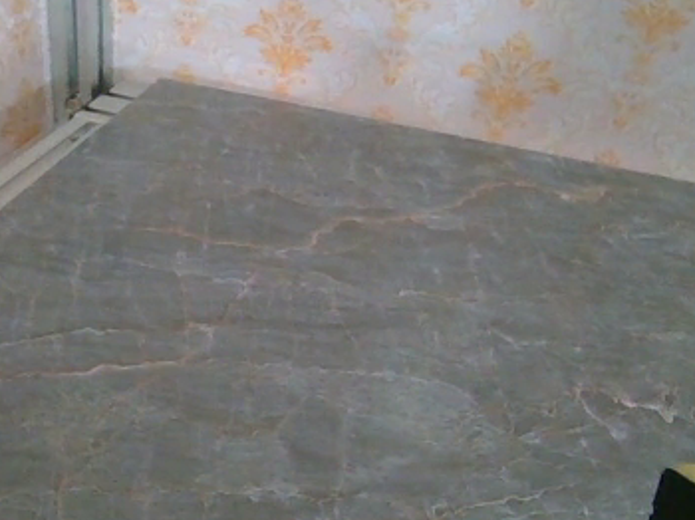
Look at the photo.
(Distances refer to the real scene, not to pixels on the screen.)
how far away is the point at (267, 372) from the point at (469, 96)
approximately 275mm
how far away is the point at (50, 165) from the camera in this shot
approximately 402mm
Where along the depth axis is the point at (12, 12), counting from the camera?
approximately 462mm
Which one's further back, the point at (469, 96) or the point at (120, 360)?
the point at (469, 96)
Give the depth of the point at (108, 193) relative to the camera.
approximately 382mm
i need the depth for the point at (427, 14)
approximately 481mm
